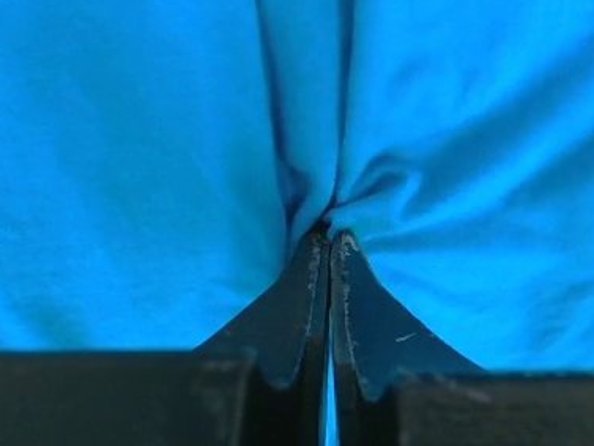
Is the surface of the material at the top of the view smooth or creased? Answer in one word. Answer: Creased
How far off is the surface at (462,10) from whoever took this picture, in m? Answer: Maybe 0.130 m.
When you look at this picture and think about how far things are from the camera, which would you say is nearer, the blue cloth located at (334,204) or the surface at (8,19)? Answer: The surface at (8,19).
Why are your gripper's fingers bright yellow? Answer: They aren't yellow; the gripper's fingers are dark, close to black.
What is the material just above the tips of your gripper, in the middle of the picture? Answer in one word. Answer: Cloth
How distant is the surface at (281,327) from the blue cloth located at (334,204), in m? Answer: It comes to 0.065 m.
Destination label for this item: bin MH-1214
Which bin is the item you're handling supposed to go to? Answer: Bin MH-1214
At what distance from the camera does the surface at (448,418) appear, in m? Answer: I'd estimate 0.033 m.
